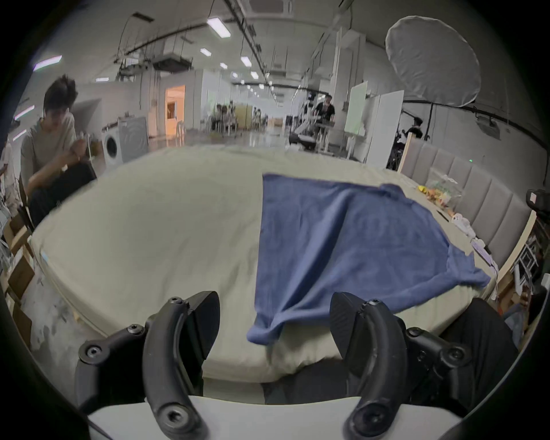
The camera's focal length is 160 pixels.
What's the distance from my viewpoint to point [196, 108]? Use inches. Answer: 205.0
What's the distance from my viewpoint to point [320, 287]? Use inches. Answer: 8.1
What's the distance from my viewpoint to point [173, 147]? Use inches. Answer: 37.9
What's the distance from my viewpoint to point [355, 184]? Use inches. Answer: 21.7
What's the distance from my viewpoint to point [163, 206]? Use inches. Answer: 13.1
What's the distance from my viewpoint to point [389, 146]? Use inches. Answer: 88.6
